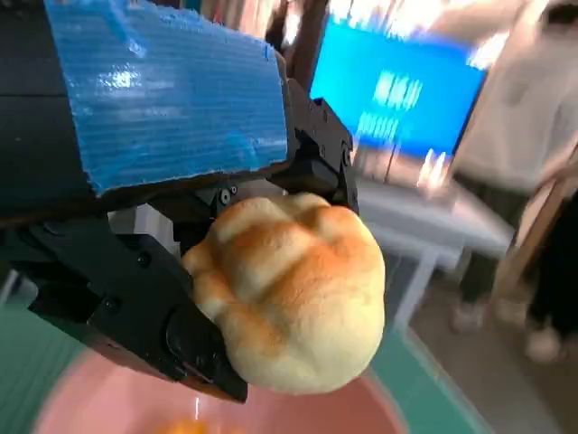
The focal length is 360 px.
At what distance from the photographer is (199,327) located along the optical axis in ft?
0.296

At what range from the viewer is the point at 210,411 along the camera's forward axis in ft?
0.823

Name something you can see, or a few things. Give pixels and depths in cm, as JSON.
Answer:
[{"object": "bowl", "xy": [72, 406], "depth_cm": 17.0}]

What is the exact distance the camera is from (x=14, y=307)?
316mm

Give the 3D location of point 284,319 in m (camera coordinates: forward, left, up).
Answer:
(0.094, 0.001, -0.027)

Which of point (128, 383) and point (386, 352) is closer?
point (128, 383)

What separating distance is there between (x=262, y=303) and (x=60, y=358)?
0.271 m

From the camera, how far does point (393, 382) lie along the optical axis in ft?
1.171

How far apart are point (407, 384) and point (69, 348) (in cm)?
31.9

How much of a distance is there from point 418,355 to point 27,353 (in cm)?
38.5

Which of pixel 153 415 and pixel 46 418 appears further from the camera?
pixel 153 415

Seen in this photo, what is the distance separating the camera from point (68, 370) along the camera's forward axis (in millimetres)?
277

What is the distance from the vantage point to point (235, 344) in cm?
9.6

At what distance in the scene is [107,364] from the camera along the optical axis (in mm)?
197

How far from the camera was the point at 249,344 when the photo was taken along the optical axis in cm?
9.4

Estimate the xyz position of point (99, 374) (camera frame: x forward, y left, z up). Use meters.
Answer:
(0.193, 0.103, -0.085)

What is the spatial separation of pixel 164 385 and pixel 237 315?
17.1 centimetres

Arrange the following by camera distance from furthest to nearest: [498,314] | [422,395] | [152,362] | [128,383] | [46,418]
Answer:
[498,314] > [422,395] > [128,383] > [46,418] > [152,362]
